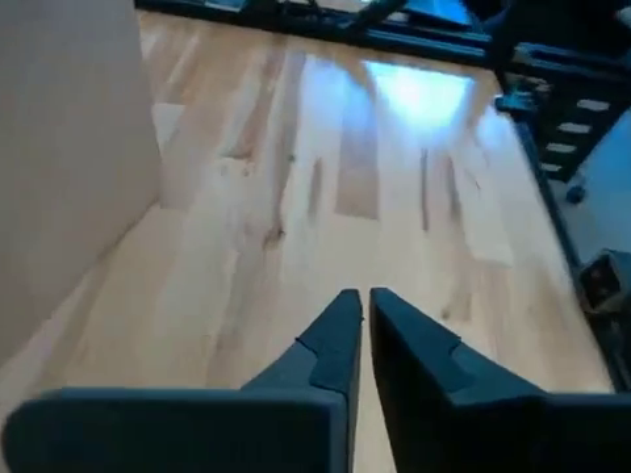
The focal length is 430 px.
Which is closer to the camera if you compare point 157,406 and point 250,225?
Point 157,406
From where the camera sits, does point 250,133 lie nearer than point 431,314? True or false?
False
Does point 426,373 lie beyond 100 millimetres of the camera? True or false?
False
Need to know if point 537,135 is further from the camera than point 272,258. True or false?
True
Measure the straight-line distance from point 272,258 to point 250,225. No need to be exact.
Around 41 millimetres
